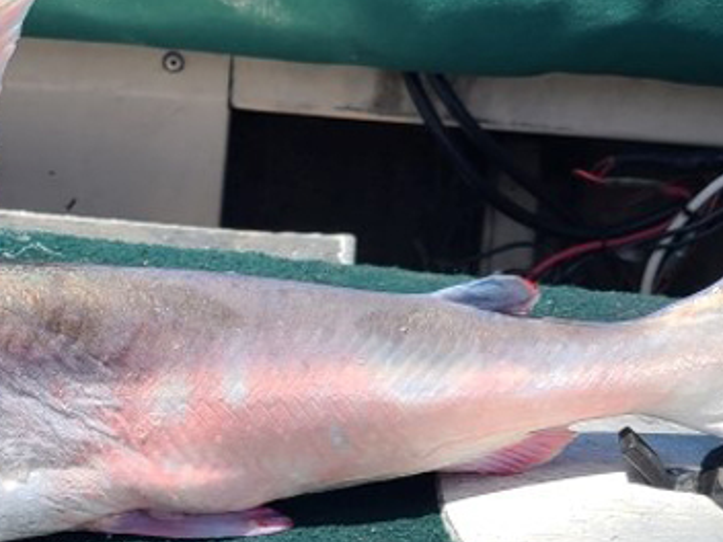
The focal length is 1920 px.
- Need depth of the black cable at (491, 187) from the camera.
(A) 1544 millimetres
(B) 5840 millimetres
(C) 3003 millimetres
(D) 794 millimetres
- D
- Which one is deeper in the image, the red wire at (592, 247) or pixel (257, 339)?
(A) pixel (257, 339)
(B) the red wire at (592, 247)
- B
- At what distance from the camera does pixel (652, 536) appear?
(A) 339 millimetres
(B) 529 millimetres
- B
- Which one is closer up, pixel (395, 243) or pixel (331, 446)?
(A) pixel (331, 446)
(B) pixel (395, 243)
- A
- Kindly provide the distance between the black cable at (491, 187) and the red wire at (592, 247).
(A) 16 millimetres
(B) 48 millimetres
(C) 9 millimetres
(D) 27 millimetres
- B
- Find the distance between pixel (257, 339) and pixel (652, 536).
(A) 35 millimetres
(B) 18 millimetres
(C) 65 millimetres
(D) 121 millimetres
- D
